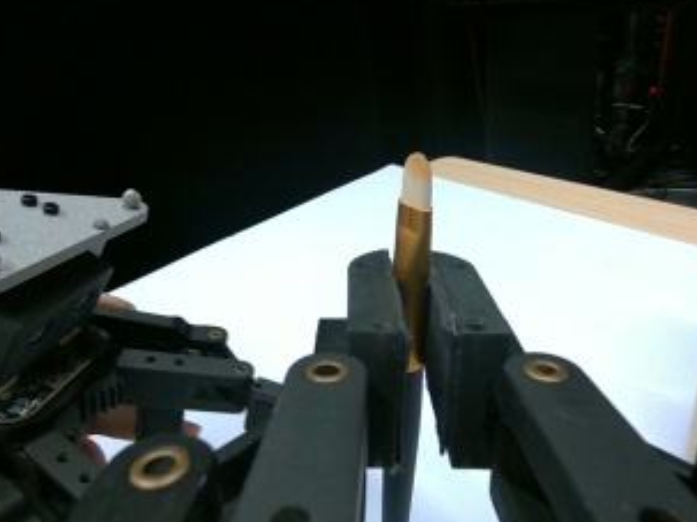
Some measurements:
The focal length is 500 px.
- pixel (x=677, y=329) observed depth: 33cm
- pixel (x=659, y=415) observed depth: 27cm
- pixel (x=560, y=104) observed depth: 151cm
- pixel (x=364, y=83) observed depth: 157cm
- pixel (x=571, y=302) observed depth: 37cm
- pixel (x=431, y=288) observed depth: 9cm
